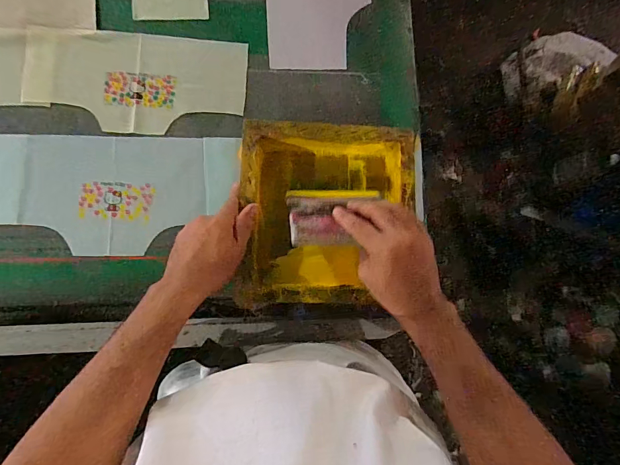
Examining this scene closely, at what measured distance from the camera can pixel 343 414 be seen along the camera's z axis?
319mm

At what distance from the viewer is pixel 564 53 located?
1483 millimetres

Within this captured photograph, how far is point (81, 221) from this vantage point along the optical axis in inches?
19.75

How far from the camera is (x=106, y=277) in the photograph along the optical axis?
50.5cm

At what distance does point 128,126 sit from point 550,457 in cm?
63.3

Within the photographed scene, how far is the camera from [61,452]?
0.985ft

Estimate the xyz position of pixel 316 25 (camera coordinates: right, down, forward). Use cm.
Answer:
(1.0, -32.6, 58.3)

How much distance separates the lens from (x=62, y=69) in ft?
1.733

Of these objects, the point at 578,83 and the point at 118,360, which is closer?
the point at 118,360

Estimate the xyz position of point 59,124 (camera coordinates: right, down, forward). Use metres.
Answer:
(-0.349, -0.150, 0.516)

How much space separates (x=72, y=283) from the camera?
1.630 feet

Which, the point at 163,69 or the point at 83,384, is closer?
the point at 83,384

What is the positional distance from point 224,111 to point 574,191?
1.252 m

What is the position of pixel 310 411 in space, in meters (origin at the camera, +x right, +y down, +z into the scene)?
(0.001, 0.150, 0.310)

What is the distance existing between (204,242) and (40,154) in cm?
28.2

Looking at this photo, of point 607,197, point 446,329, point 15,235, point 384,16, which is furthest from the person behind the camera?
point 607,197

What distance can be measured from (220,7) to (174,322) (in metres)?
0.479

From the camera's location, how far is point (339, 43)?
58.2 cm

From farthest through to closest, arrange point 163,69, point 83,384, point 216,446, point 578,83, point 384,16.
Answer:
1. point 578,83
2. point 384,16
3. point 163,69
4. point 83,384
5. point 216,446

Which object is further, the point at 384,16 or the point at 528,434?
the point at 384,16

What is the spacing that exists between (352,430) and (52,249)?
1.459ft

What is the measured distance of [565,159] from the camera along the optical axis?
51.81 inches

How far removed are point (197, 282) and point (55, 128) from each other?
1.036 ft
